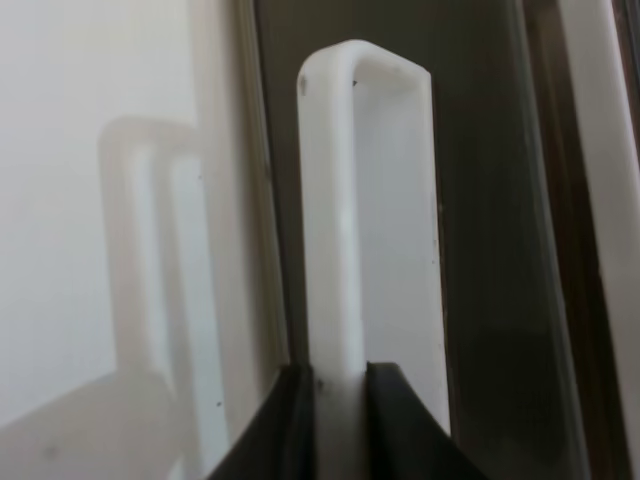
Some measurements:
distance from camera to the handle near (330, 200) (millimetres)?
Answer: I'd estimate 109 millimetres.
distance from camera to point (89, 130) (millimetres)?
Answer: I'd estimate 143 millimetres.
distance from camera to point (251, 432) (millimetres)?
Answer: I'd estimate 91 millimetres.
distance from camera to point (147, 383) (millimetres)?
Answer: I'd estimate 150 millimetres.
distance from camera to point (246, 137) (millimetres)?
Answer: I'd estimate 187 millimetres.
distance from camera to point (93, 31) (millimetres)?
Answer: I'd estimate 147 millimetres.
